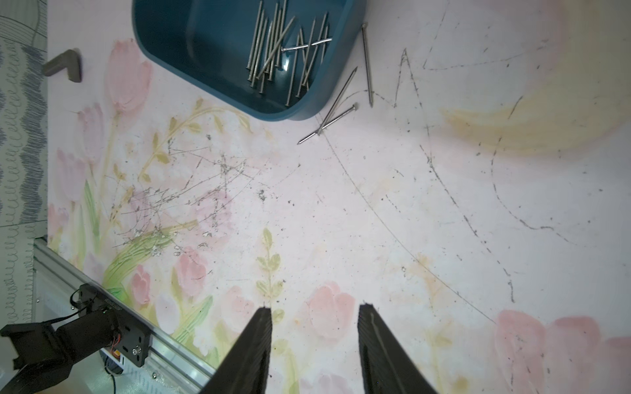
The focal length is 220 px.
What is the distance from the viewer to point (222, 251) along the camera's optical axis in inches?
12.26

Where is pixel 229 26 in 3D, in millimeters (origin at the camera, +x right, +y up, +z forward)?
(-103, 191, 272)

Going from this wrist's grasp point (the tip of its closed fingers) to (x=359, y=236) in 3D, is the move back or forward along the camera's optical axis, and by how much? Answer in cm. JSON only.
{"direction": "forward", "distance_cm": 14.4}

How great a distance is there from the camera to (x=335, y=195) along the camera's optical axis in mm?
245

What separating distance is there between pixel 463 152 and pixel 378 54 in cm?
11.9

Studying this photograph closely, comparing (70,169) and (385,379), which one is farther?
(70,169)

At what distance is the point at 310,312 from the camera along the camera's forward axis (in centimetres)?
26.8

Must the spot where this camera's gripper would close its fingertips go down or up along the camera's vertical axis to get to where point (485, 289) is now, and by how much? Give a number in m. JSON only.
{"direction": "down", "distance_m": 0.032}

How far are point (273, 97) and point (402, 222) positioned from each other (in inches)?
7.55

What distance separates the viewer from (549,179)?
0.179 meters

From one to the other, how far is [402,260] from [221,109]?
0.910ft

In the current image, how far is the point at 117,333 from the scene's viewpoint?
39.7 cm

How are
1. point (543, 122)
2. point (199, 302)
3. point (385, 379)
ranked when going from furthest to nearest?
point (199, 302) → point (543, 122) → point (385, 379)

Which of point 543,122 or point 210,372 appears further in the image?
point 210,372

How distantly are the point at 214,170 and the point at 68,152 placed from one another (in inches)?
14.70

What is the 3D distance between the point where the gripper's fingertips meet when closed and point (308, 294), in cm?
18.4

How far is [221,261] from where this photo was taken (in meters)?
0.313

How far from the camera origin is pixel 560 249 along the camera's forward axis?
7.08 inches

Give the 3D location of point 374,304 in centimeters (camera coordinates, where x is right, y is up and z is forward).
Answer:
(6.7, -11.3, 23.9)

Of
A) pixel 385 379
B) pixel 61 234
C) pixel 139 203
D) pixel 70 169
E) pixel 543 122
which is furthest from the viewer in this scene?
pixel 61 234

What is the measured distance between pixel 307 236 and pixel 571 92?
25.5 centimetres

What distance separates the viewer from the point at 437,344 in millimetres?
219

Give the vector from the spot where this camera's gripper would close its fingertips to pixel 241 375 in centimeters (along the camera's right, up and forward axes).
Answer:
(-2.0, 0.4, -3.5)

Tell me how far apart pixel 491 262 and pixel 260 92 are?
28.7 centimetres

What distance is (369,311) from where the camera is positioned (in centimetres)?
8.7

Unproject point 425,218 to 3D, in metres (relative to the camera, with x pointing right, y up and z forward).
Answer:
(0.110, -0.024, 0.214)

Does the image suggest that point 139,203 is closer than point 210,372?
No
